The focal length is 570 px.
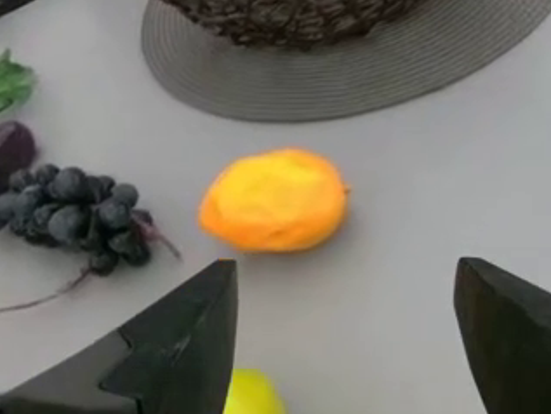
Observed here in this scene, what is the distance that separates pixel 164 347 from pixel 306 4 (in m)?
0.306

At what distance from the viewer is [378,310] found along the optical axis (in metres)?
0.281

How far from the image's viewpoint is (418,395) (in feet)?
0.827

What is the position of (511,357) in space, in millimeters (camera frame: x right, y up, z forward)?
(35, -22, 83)

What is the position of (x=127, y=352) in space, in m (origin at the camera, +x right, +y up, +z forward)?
(-0.018, -0.017, 0.068)

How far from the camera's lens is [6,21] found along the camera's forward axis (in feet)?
1.916

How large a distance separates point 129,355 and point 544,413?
0.180 feet

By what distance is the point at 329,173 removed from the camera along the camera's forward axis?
0.289 meters

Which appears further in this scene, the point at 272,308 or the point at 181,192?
the point at 181,192

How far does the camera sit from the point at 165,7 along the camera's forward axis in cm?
50.4

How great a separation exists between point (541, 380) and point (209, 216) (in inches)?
9.09

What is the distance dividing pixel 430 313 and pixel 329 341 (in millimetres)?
51

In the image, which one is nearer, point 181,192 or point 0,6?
point 181,192

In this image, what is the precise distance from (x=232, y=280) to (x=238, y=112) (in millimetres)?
308

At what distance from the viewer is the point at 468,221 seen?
0.294m

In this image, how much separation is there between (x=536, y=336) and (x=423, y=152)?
0.263m

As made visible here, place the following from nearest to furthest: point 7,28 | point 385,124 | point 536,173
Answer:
point 536,173, point 385,124, point 7,28

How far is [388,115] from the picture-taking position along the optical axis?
0.354 metres

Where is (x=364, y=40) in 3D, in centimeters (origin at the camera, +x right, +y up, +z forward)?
(6.4, 11.9, 39.6)

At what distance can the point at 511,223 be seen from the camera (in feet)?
0.938

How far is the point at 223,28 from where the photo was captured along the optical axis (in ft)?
1.312

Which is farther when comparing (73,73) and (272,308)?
(73,73)

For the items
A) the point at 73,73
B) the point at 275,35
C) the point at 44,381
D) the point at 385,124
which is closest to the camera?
the point at 44,381
